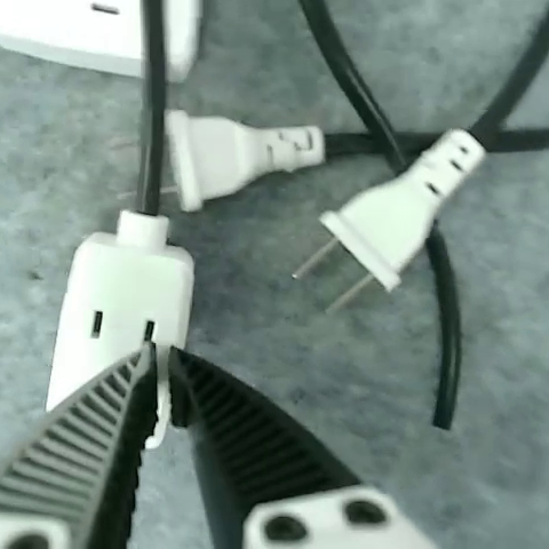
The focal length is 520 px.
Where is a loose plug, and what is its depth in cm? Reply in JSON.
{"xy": [237, 154], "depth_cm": 11.8}
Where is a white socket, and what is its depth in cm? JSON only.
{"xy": [112, 310], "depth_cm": 11.7}
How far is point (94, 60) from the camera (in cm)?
11.4
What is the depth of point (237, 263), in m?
0.130
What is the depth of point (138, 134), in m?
0.126
